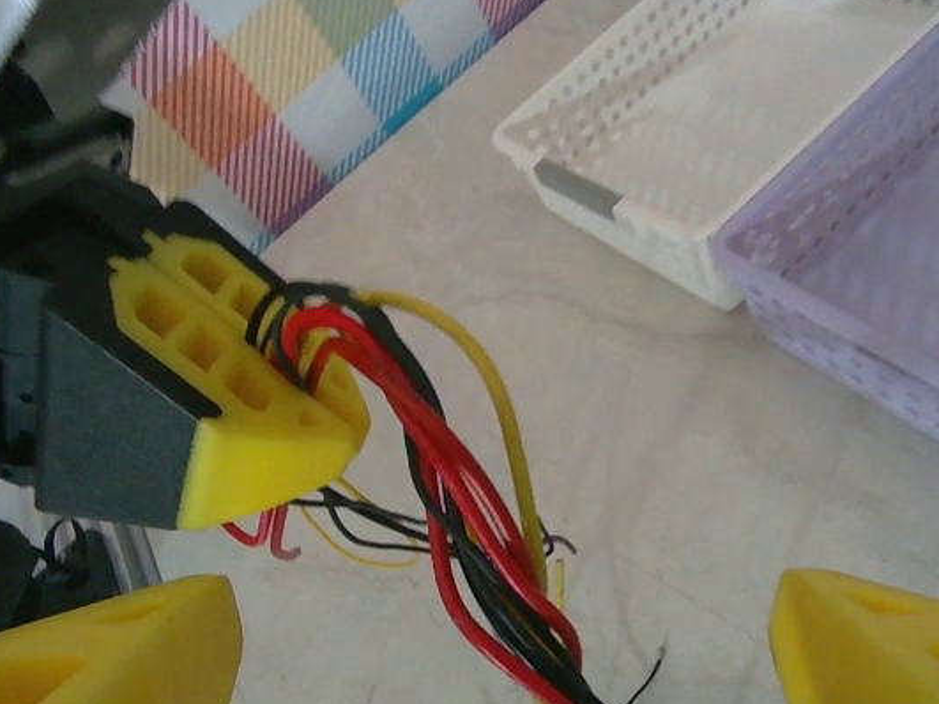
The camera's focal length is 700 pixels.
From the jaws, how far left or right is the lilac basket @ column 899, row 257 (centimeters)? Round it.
right 23 centimeters
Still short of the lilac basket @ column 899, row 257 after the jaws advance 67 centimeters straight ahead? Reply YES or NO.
NO
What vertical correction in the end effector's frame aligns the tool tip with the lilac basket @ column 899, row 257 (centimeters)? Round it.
down 6 centimeters
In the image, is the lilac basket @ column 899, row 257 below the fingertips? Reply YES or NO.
NO
